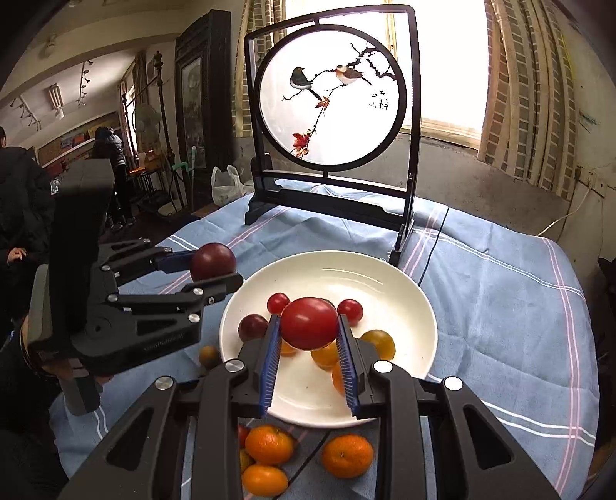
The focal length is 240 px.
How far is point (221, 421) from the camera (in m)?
0.050
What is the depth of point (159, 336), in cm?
10.6
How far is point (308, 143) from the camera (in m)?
0.422
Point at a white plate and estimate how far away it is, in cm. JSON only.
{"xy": [396, 306], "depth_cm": 29.6}
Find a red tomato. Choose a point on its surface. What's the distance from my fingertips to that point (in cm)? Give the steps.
Where the fingertips would meet: at (311, 327), depth: about 12.9 cm
Red tomato: at (308, 322), depth: about 11.1 cm
Ahead = object depth - fingertip depth = 11.1 - 12.9 = -1.8 cm
Right of the fingertips: about -0.1 cm
Down from the fingertips: about -0.8 cm
Straight-line distance = sqrt(ahead^2 + right^2 + down^2) = sqrt((-1.8)^2 + (-0.1)^2 + (-0.8)^2) = 2.0 cm
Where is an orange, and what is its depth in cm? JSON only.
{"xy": [347, 455], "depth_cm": 14.3}
